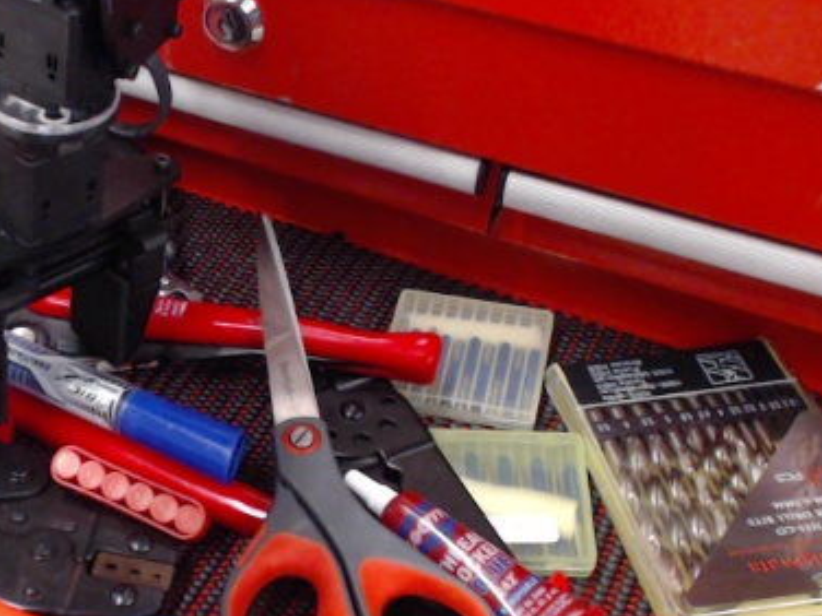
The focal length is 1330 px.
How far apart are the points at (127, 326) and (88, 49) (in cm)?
11.3
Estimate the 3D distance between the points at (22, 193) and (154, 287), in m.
0.073
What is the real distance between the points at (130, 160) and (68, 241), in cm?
4.5
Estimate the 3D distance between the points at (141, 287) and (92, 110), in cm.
8.1
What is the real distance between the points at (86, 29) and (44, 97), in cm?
2.3
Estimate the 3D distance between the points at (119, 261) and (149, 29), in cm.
8.5
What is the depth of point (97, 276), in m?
0.433
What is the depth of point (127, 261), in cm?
41.3
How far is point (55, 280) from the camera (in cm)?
40.4
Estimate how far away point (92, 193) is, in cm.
38.0
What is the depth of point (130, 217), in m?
0.411
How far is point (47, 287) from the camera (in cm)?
40.3
